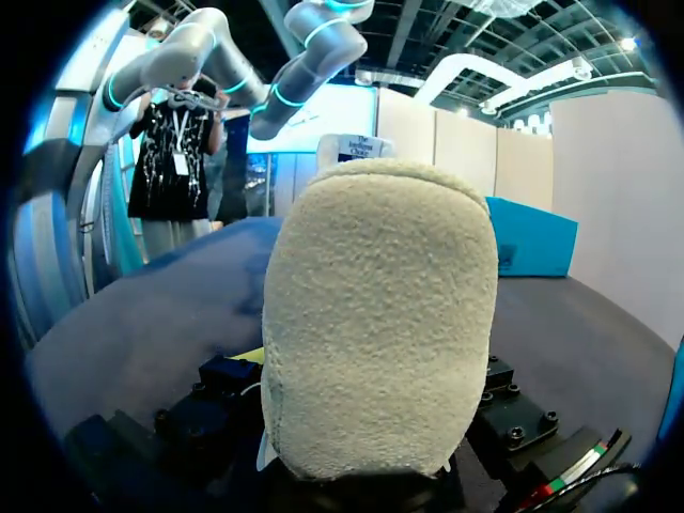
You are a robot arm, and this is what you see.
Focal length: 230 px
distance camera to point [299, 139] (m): 1.56
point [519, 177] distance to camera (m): 1.68
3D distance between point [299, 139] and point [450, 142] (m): 1.47
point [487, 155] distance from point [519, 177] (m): 0.48
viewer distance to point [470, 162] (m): 1.99
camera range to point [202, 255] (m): 0.36
